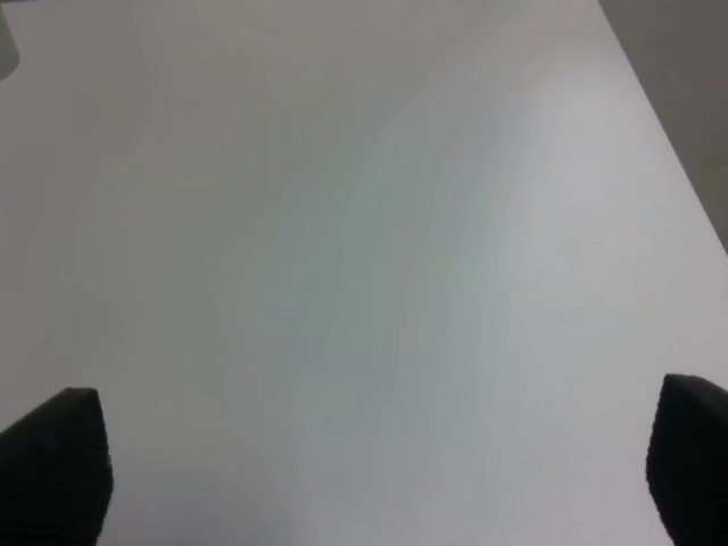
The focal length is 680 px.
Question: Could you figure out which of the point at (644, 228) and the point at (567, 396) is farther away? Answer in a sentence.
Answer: The point at (644, 228) is deeper.

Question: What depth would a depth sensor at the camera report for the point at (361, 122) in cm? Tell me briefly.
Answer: Depth: 47.7 centimetres.

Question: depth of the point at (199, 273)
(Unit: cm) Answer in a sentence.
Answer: It's 39.3 centimetres away.

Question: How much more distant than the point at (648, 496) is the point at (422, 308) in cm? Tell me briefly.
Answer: Around 6.5 centimetres, I think.

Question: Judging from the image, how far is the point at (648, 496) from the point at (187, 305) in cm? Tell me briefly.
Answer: Straight line: 25.0 centimetres.

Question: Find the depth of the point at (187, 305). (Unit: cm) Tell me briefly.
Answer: Around 37.9 centimetres.

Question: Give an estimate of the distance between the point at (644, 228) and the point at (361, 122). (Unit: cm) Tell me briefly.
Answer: approx 19.7 centimetres

